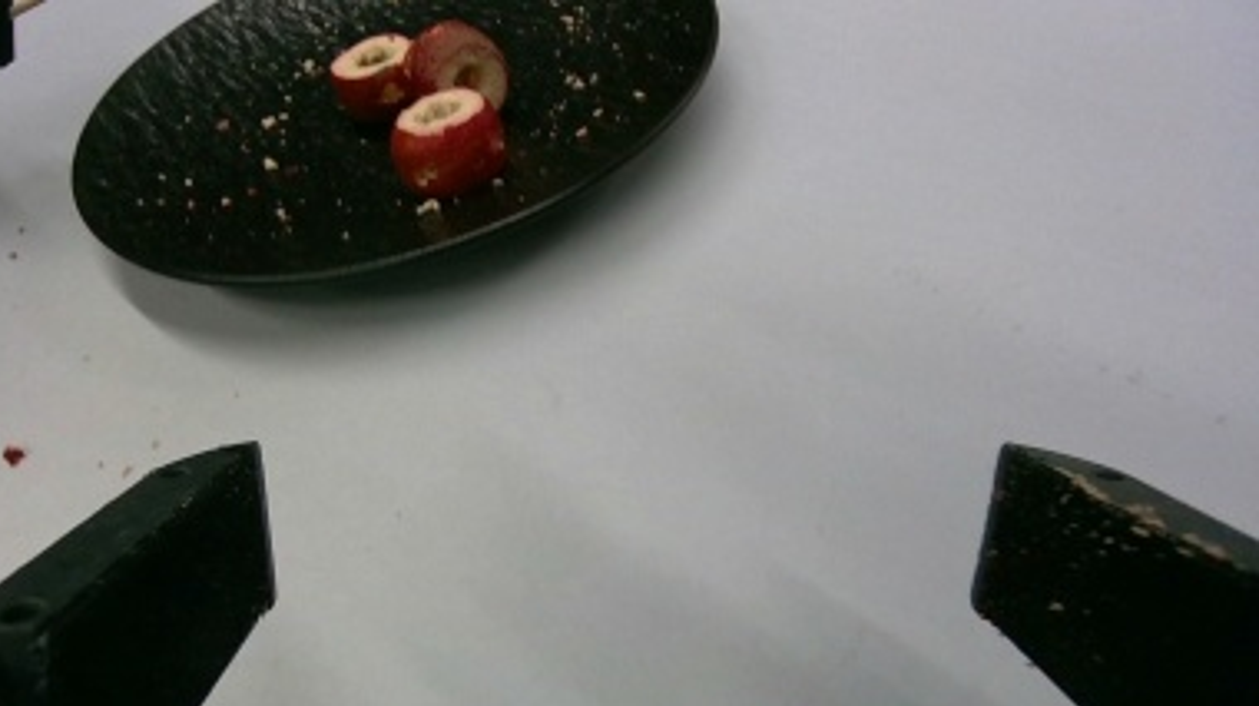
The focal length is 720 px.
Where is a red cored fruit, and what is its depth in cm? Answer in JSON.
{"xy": [445, 134], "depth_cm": 18.4}
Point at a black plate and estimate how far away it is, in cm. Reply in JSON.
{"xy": [236, 190], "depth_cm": 22.0}
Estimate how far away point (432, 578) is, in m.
0.144
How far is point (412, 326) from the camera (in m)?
0.188
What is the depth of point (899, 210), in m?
0.185
